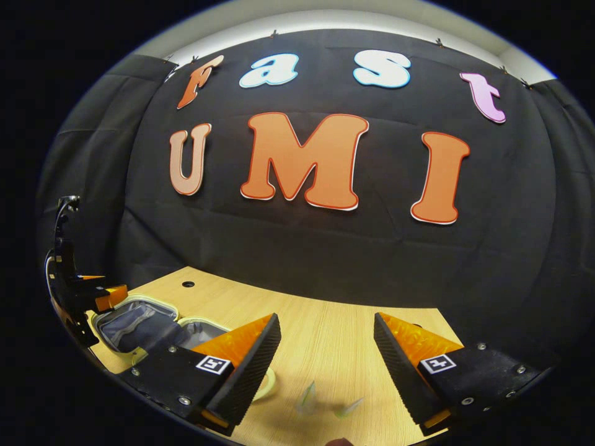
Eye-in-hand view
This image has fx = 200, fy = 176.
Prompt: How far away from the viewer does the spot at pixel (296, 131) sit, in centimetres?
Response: Somewhere near 51.5 cm.

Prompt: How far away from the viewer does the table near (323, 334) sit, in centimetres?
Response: Somewhere near 46.3 cm.

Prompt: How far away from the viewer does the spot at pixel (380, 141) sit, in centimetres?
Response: Somewhere near 45.6 cm.

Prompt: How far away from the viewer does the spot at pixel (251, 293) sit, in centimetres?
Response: Somewhere near 66.0 cm.

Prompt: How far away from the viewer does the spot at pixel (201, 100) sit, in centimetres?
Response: Somewhere near 59.6 cm.

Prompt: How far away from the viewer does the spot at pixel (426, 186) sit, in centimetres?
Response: Somewhere near 44.9 cm.

